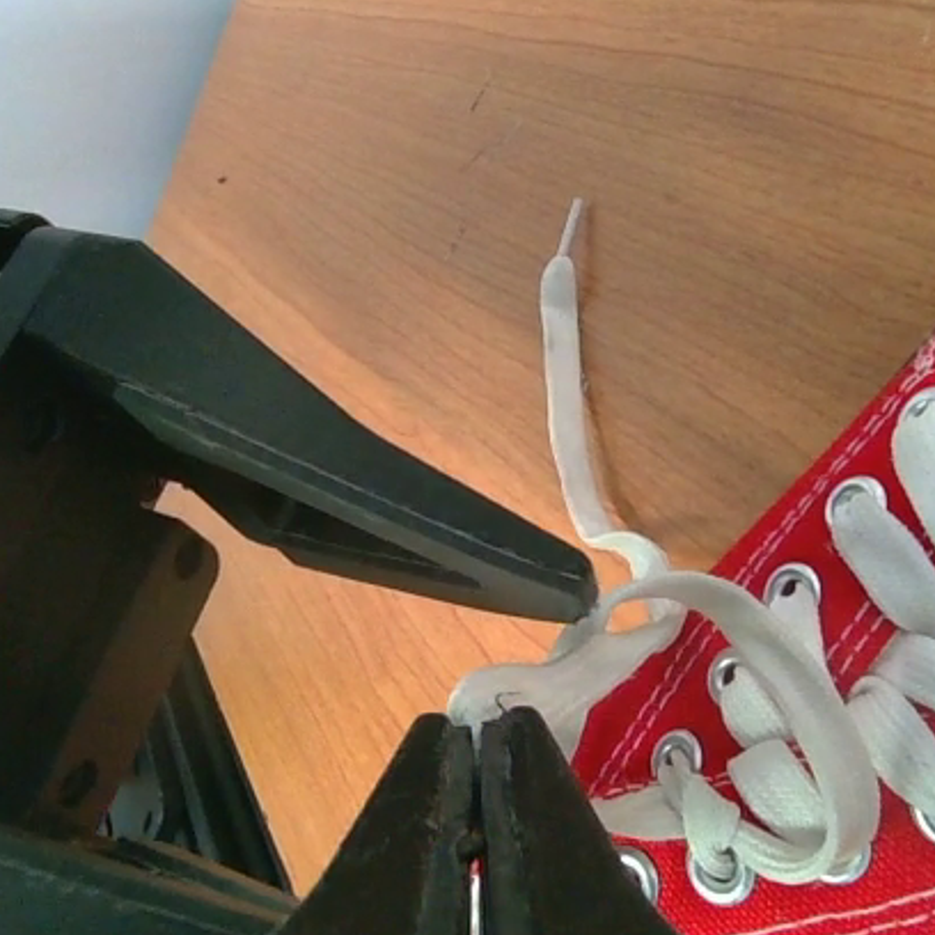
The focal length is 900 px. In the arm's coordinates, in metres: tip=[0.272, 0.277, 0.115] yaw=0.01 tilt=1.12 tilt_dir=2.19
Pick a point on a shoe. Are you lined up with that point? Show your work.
Shoe: pixel (890, 748)
Where the gripper would land if lowered straight down: (751, 766)
Offset right in the image ~ 0.018 m
Offset up in the image ~ 0.002 m
Image right, in the arm's axes = (cos(yaw), sin(yaw)) = (cos(0.01), sin(0.01)) = (1.000, 0.010)
Image up, in the arm's axes = (-sin(yaw), cos(yaw)) = (-0.010, 1.000)
Move = offset right * image right + offset up * image up = 0.018 * (1.000, 0.010) + 0.002 * (-0.010, 1.000) = (0.018, 0.002) m
New position = tip + move = (0.272, 0.277) + (0.018, 0.002) = (0.290, 0.279) m
Distance to move = sqrt(0.018**2 + 0.002**2) = 0.018 m
Lined up (within 0.02 m)? 0.018 < 0.02, so yes
